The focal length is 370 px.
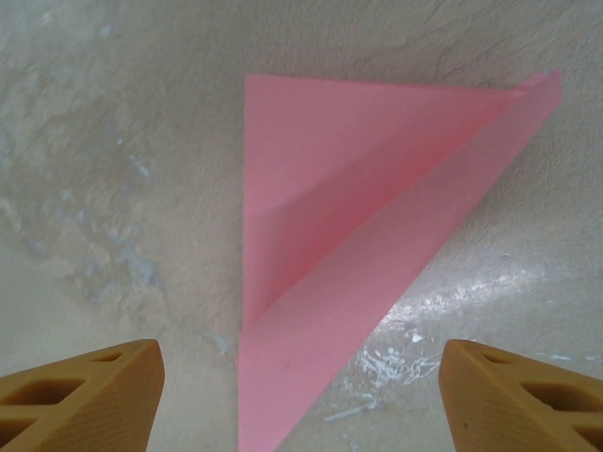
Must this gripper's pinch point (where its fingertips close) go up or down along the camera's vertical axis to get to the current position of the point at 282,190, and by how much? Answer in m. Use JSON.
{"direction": "up", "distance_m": 0.045}

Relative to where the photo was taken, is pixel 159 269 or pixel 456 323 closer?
pixel 456 323

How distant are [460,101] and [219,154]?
0.080 meters

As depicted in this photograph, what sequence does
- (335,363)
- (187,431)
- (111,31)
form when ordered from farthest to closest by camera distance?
(187,431) > (335,363) > (111,31)

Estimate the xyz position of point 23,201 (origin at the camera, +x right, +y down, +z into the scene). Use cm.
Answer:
(-11.7, -1.0, 15.6)

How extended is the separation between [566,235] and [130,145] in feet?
0.498

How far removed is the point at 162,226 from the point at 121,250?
0.079ft

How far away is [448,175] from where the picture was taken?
0.382 ft

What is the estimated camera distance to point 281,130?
123 millimetres

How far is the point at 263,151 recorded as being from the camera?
127 millimetres

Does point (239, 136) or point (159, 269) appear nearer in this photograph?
point (239, 136)

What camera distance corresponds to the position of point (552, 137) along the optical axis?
0.107 metres

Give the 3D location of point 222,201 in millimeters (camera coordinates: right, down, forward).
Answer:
(-28, -8, 137)

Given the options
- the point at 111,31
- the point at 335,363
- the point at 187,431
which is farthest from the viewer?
the point at 187,431

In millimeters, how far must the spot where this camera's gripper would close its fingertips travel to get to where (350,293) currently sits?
48

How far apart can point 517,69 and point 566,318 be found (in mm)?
83

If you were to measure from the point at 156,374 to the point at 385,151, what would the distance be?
3.60 inches

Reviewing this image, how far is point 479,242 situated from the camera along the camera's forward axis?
0.122 m

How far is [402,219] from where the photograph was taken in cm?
12.4

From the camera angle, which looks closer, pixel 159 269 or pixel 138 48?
pixel 138 48

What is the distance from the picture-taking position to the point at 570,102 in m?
0.104

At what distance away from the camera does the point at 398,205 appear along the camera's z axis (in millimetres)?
123

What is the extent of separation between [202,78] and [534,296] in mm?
133

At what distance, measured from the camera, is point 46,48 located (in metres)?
0.131

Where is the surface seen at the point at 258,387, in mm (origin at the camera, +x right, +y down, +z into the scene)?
(-18, 72, 163)

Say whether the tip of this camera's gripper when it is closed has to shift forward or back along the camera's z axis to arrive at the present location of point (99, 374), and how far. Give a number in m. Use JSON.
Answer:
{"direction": "back", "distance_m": 0.021}

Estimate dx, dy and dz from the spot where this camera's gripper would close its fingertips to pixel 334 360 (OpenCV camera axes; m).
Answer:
(0.014, 0.021, 0.056)
